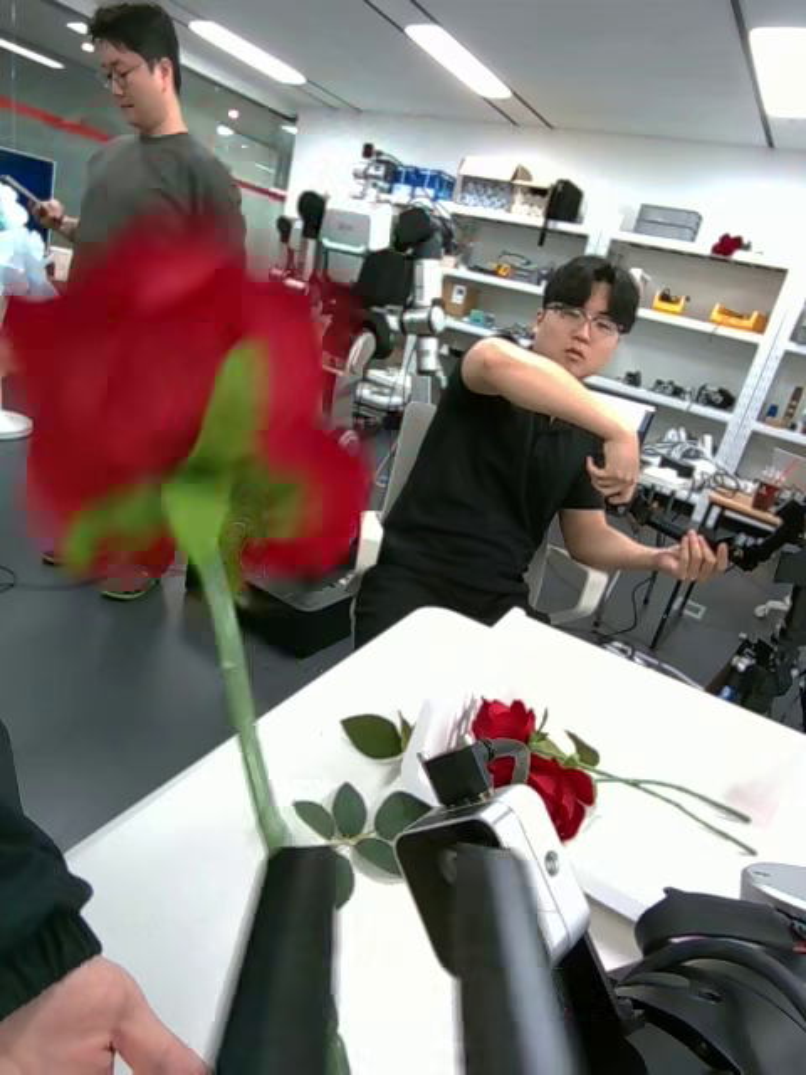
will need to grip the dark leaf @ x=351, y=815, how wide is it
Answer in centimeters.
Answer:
3.2
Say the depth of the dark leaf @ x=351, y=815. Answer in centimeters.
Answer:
59.7
